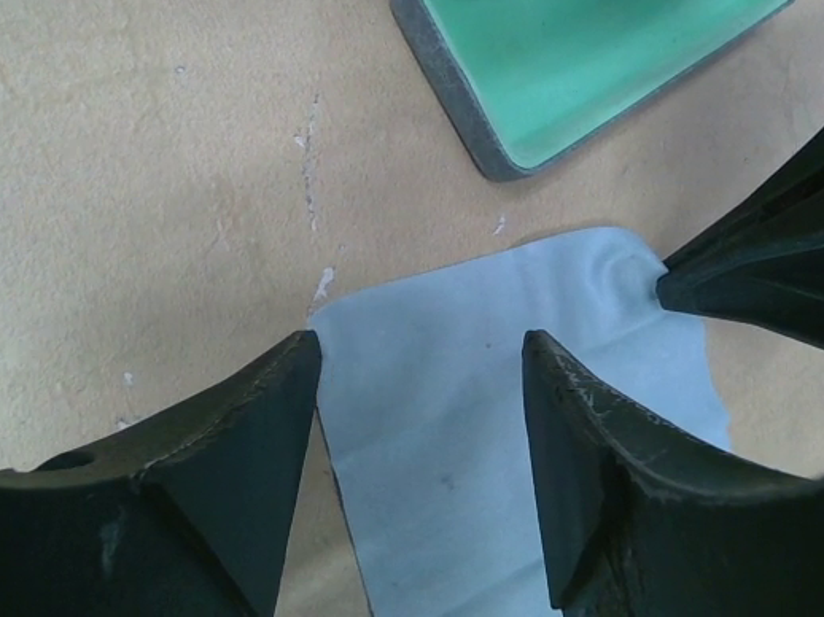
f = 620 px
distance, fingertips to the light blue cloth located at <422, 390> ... 2 cm
